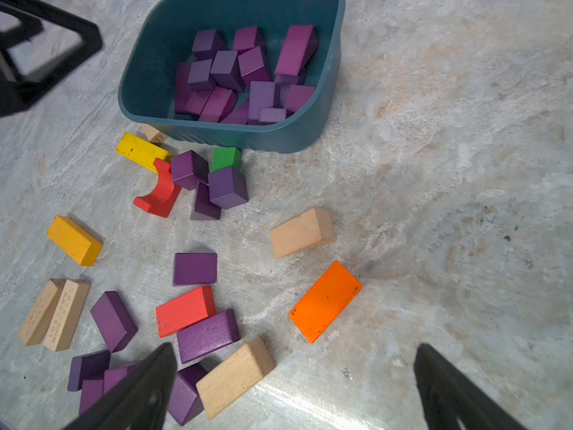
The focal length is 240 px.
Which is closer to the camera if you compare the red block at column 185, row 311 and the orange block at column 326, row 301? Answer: The orange block
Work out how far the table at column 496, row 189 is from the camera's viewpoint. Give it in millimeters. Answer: 219 mm
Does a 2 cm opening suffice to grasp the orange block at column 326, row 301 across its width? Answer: No
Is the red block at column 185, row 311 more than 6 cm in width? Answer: No
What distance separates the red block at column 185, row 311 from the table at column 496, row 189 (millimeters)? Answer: 324 mm
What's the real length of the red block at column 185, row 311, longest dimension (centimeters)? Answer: 6.7 cm
